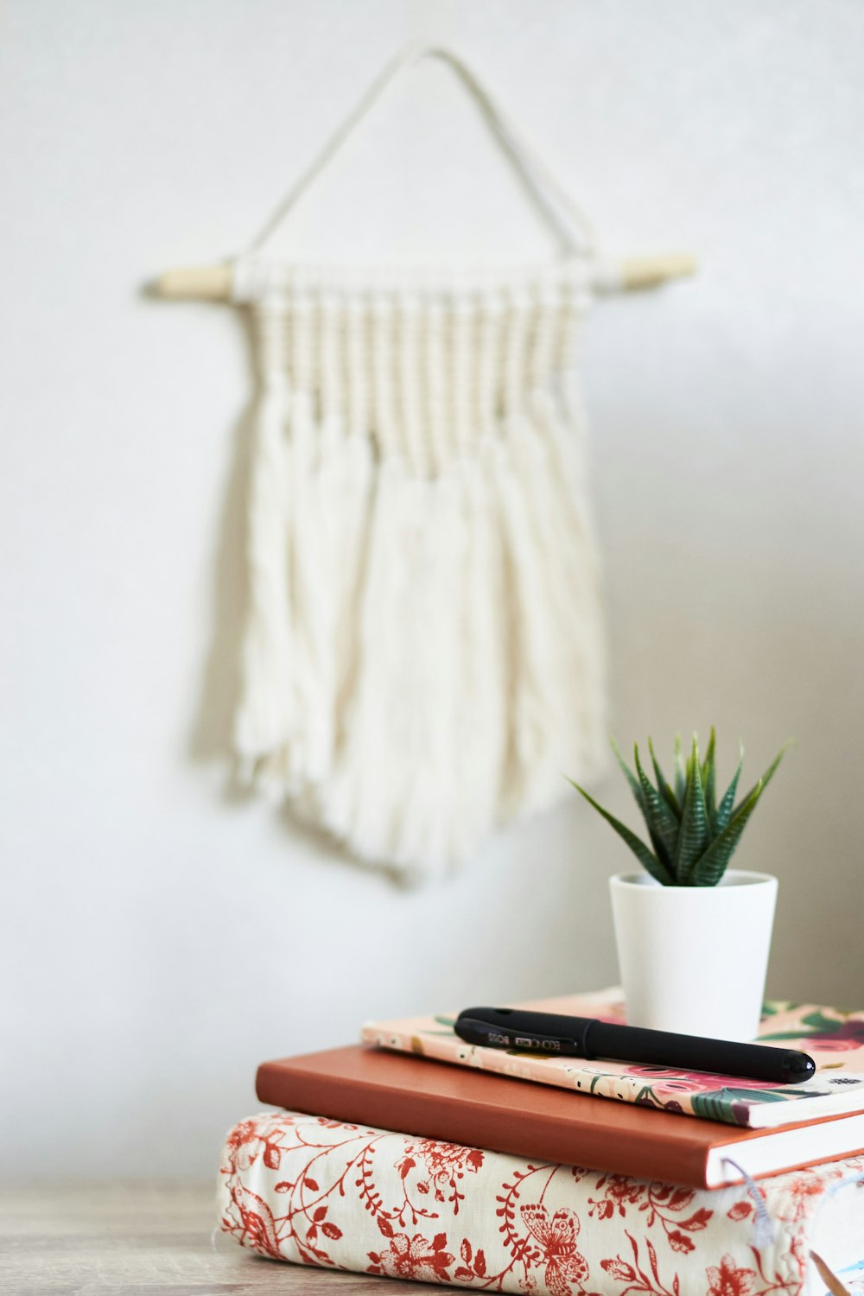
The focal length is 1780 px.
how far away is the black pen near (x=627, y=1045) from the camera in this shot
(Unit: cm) About 67.8 cm from the camera.
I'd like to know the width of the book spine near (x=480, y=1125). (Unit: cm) I'd estimate 1.3 cm.
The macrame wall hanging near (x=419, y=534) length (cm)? around 43.3 cm
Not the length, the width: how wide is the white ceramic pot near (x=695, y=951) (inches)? Around 2.7 in, I'd say.
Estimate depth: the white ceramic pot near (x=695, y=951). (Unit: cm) That's 71.2 cm.
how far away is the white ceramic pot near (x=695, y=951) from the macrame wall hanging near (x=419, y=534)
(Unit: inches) It comes to 12.4 in.
